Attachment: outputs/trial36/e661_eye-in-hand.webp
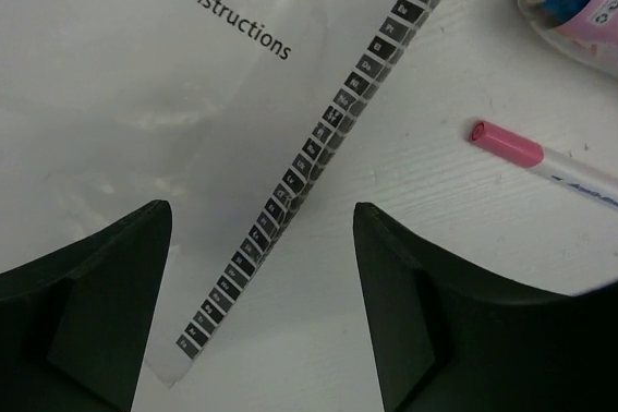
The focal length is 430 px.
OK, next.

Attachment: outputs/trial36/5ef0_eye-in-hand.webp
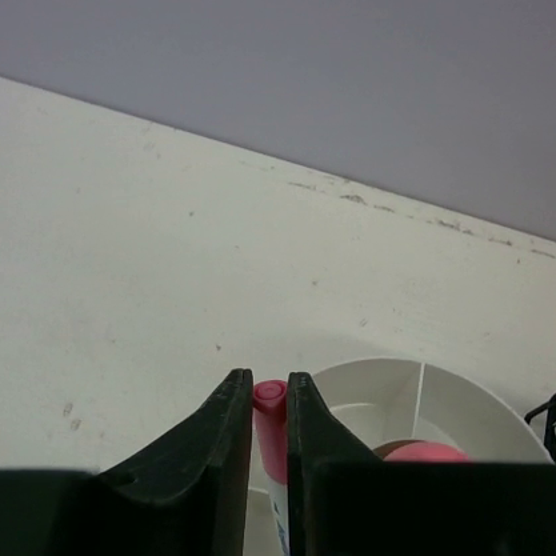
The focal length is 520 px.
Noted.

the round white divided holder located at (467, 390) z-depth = 238 mm.
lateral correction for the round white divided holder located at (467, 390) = Right.
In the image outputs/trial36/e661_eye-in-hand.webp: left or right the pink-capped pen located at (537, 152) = Right.
